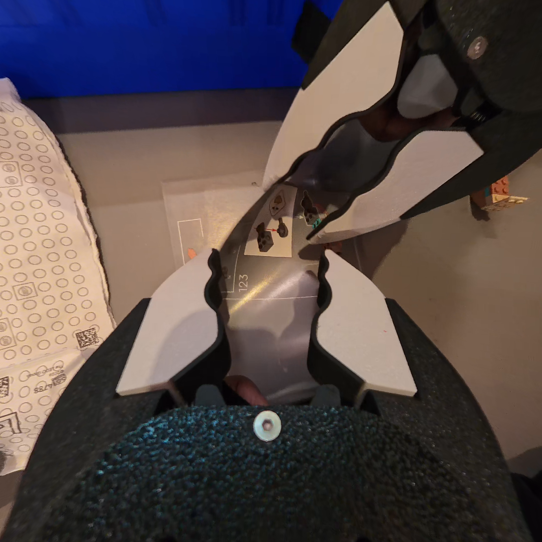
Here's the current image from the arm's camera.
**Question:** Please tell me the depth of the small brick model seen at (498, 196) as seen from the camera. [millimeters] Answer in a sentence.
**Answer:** I'd say 193 mm.

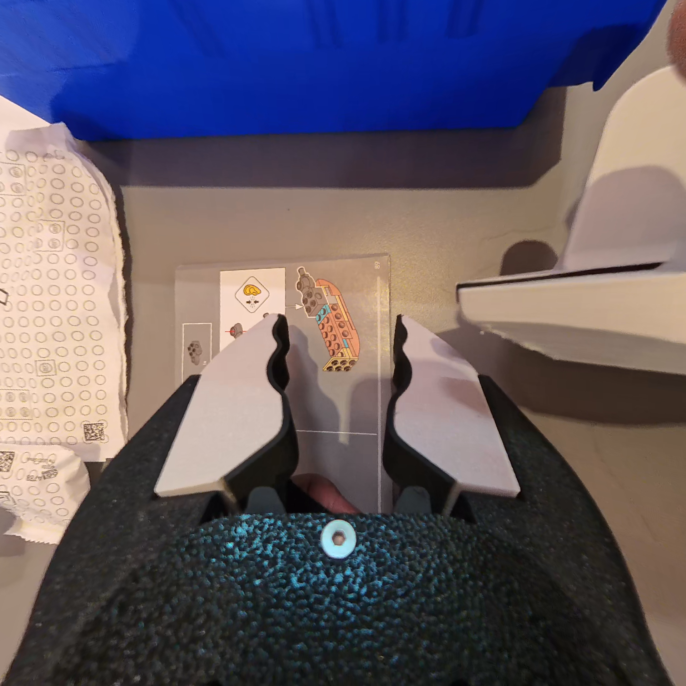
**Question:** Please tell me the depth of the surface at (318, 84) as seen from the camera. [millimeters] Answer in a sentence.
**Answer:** I'd say 125 mm.

